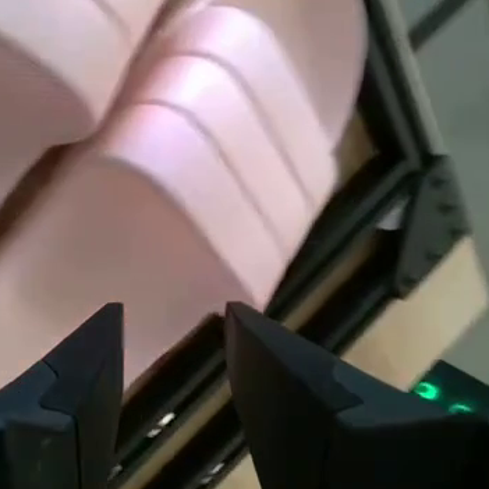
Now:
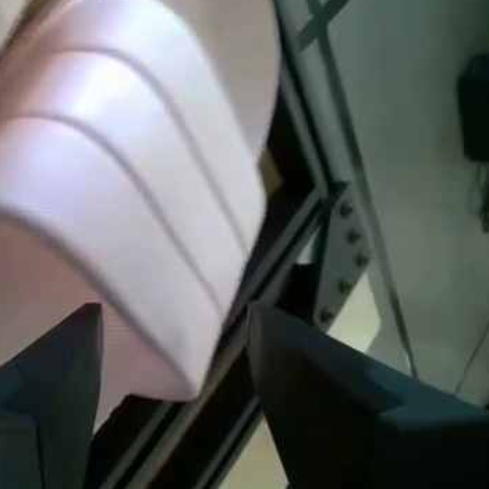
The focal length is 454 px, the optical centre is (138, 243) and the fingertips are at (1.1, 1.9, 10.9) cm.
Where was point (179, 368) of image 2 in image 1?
[245, 293]
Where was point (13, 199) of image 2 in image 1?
[131, 160]
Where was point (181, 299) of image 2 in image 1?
[249, 239]
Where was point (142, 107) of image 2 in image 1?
[227, 98]
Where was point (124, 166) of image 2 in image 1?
[211, 140]
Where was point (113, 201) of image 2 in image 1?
[201, 164]
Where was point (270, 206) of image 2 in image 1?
[360, 175]
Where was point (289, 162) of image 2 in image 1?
[381, 135]
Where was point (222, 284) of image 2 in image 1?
[288, 233]
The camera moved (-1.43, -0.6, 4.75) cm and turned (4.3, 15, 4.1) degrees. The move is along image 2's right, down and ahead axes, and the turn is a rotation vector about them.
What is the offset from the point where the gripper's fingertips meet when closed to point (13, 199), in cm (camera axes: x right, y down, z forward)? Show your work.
Match in image 1: (131, 160)
Lens distortion: small
Without the rotation = (131, 160) rotated by (-4.3, -15, -4.1) degrees = (5, 197)
Parallax in x = 5 - 13 = -8 px, too small to triangulate
Estimated depth ~ 9.5 cm
Right of the camera = (x - centre x) * depth / focal length = (13 - 138) * 9.5 / 454 = -2.6 cm
Down from the camera = (y - centre y) * depth / focal length = (199 - 243) * 9.5 / 454 = -0.9 cm
Offset = (right, down, depth) - fingertips = (-2.6, -0.9, 9.5) - (1.1, 1.9, 10.9) = (-3.7, -2.8, -1.4) cm
Would closing now pinch that exact spot? no
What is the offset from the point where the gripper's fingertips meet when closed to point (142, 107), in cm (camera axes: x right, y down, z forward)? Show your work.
Match in image 1: (227, 98)
Lens distortion: small
Without the rotation = (227, 98) rotated by (-4.3, -15, -4.1) degrees = (97, 135)
Parallax in x = 97 - 142 = -45 px
Pixels from centre = 97 - 138 = -41 px
Depth = (focal length * move right - pixels from centre * move ahead) / parallax = (454 * (-1.43) - (-41) * 4.75) / (-45) = (-649.22 - (-194.75)) / (-45) = -454.47 / (-45) = 10.1 cm
Right of the camera = (x - centre x) * depth / focal length = (142 - 138) * 10.1 / 454 = 0.1 cm
Down from the camera = (y - centre y) * depth / focal length = (107 - 243) * 10.1 / 454 = -3.0 cm
Offset = (right, down, depth) - fingertips = (0.1, -3.0, 10.1) - (1.1, 1.9, 10.9) = (-1.0, -4.9, -0.8) cm
Would closing now pinch that exact spot? no
